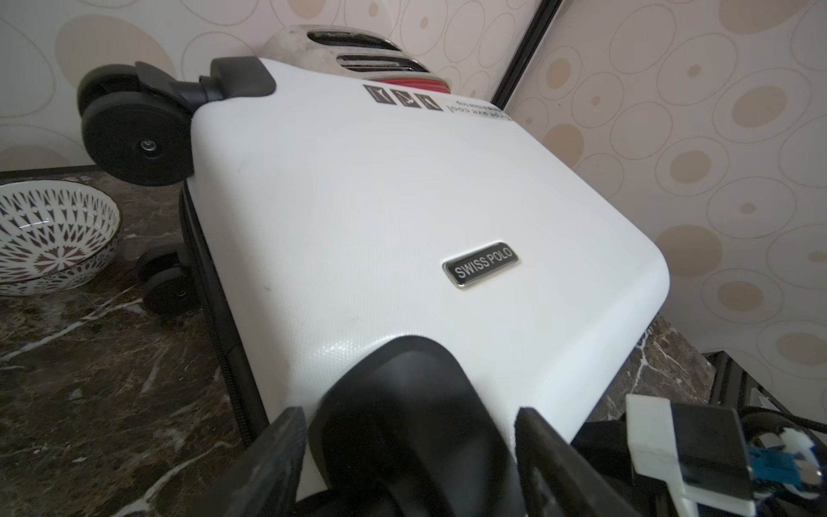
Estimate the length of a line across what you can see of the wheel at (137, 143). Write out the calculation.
Physical size ~ 5.3 cm
Edges: (137, 92), (137, 184)
Size in the image = 184 - 92 = 92 px
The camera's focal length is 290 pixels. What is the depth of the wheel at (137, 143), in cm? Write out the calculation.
Depth = focal length * physical size / size in the image = 290 * 5.3 / 92 = 16.7 cm
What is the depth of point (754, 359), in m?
0.57
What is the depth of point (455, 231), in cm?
16.6
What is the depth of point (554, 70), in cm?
69.1
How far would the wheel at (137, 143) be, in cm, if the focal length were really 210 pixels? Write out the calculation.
Depth = focal length * physical size / size in the image = 210 * 5.3 / 92 = 12.1 cm
